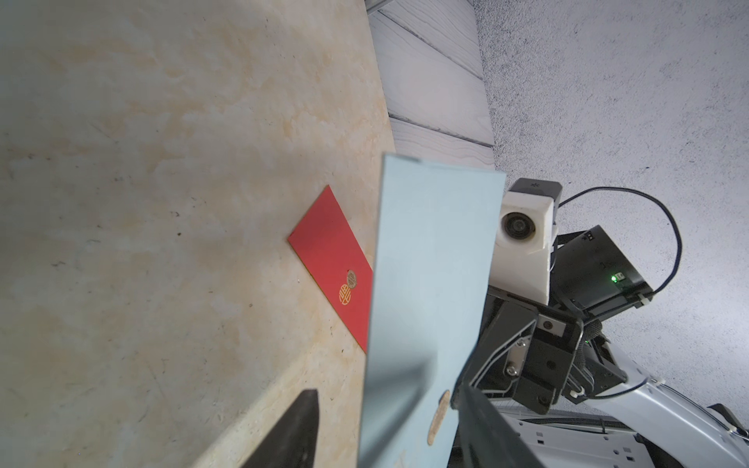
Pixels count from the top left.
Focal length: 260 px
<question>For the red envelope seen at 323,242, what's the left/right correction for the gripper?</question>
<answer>2.9 inches to the left or so.</answer>
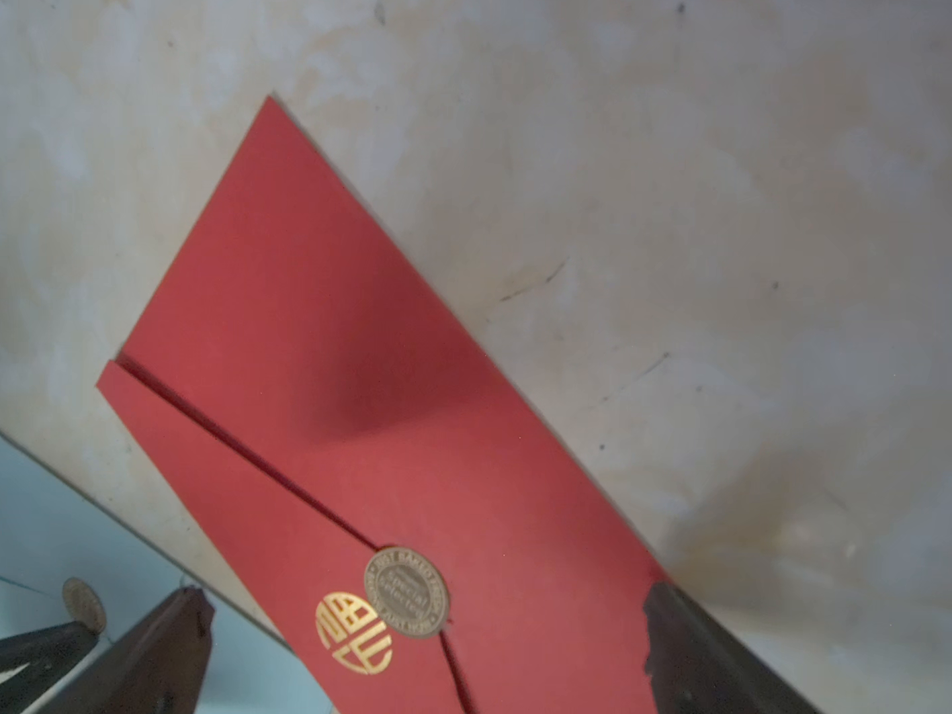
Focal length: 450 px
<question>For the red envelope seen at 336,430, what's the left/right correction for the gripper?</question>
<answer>1.0 inches to the left or so.</answer>
